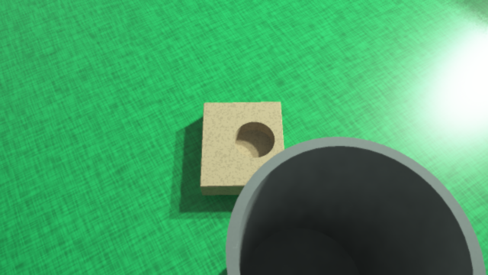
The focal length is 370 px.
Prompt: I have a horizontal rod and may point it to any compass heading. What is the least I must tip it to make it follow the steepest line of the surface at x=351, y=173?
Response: around 90 deg

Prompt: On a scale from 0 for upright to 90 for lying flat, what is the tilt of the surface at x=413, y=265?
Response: around 0 deg

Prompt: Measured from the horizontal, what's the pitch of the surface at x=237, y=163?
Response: around 0 deg

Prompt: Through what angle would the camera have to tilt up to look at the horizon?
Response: around 62 deg

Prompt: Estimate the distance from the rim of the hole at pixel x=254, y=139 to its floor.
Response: around 0.013 m

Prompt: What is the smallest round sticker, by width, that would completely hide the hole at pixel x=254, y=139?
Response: around 0.030 m

